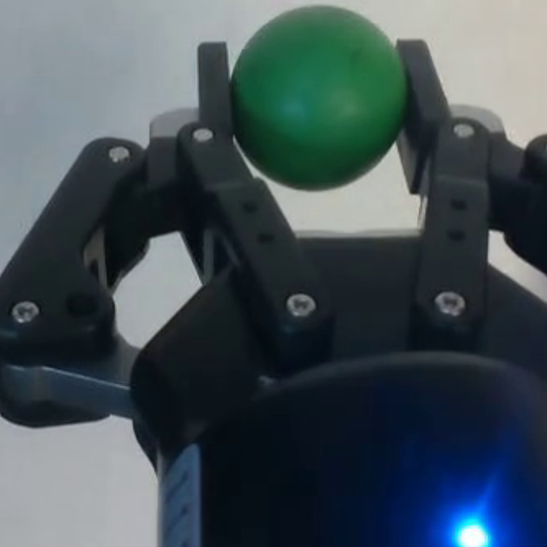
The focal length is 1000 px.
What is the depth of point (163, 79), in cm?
41.6
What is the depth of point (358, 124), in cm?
19.4
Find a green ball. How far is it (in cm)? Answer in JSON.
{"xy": [317, 76], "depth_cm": 19.3}
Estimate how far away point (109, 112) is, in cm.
42.7
